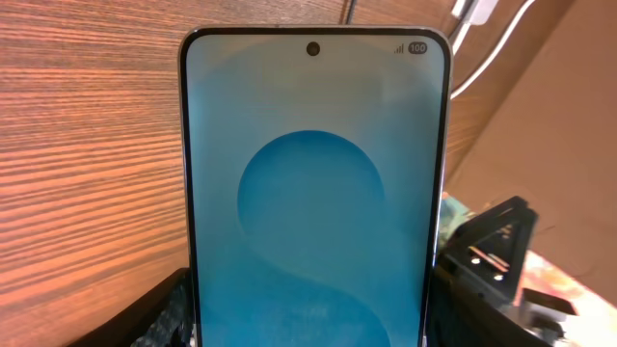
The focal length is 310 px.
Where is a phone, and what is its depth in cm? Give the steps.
Location: (315, 101)
Endpoints: (186, 186), (441, 186)
Span in pixels = 441 - 186 = 255 px
True span ≈ 6.7 cm
Distance = focal length * true span / span in pixels = 310 * 6.7 / 255 = 8.1 cm
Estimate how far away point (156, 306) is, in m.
0.07
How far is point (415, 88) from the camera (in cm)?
7.7
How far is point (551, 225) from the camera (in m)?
0.68
